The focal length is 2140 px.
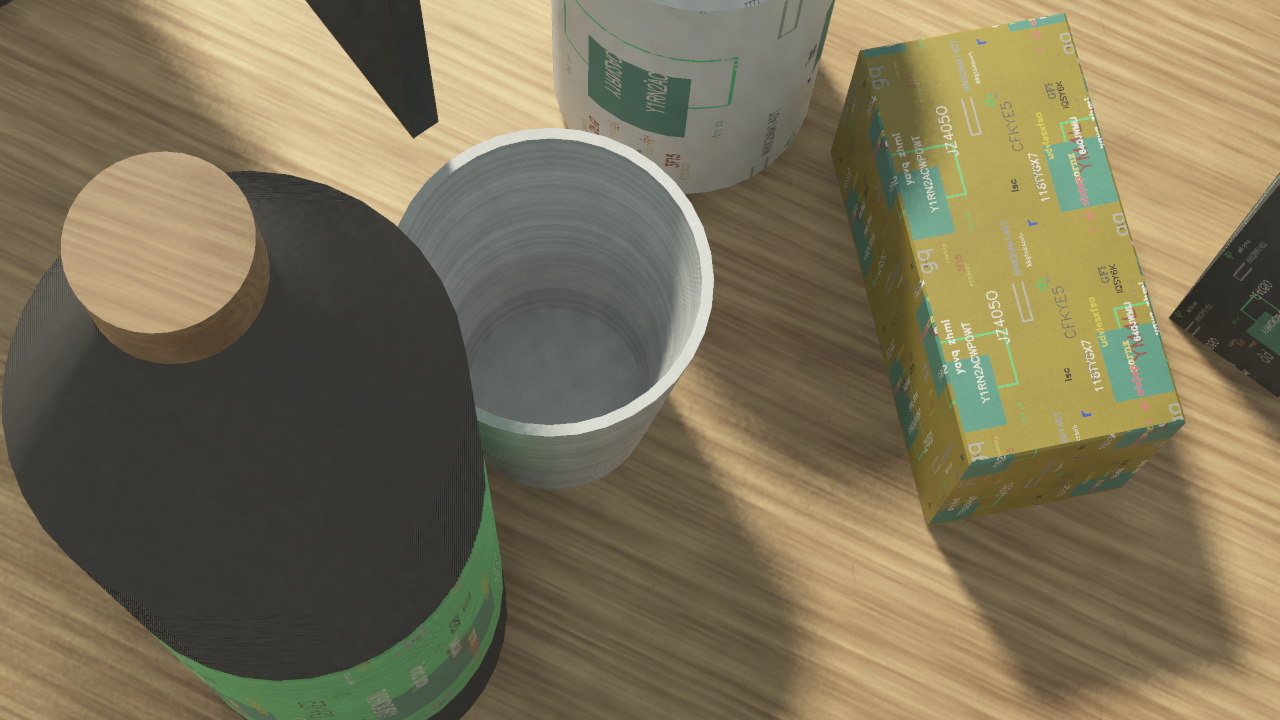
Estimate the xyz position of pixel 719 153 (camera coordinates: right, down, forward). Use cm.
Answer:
(2.4, -6.1, 63.6)

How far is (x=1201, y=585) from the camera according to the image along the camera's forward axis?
2.093ft

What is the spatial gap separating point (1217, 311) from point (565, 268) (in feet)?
0.636

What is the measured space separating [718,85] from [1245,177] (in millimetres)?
192

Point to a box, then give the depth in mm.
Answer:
(1000, 271), 586 mm

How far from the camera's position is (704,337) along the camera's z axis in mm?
657

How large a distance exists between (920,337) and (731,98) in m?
0.085

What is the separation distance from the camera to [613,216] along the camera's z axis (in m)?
0.590

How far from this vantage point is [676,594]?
633 millimetres

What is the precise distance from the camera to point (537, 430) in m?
0.536

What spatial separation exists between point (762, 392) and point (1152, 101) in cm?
16.0

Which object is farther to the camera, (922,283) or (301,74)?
(301,74)

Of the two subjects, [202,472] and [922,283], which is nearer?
[202,472]

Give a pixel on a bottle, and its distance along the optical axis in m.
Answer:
[263, 441], 0.365 m

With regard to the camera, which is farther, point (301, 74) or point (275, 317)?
point (301, 74)

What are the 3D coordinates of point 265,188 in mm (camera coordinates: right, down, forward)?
(-69, -32, 395)

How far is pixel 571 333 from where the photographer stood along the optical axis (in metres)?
0.652

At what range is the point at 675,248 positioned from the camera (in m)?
0.572

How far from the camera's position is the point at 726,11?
21.49 inches
